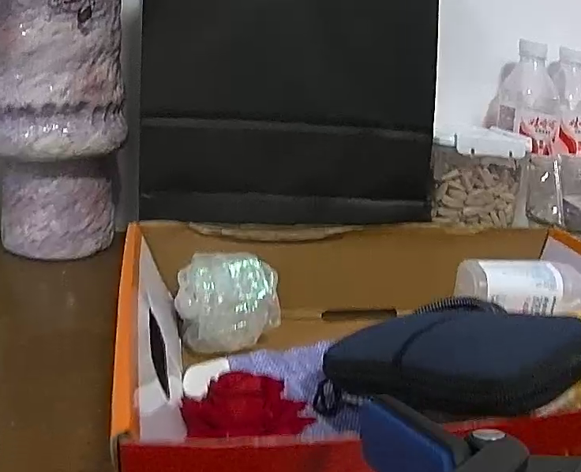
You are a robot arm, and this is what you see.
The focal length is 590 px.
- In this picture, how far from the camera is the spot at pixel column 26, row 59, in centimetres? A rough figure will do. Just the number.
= 43
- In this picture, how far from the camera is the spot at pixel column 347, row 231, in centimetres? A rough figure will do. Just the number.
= 41
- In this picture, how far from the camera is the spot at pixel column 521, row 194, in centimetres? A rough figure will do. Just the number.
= 56
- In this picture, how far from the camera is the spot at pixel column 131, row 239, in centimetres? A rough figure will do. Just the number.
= 34
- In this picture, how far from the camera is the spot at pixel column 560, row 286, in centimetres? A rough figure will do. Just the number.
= 36
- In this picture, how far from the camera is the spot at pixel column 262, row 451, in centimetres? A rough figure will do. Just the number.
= 18
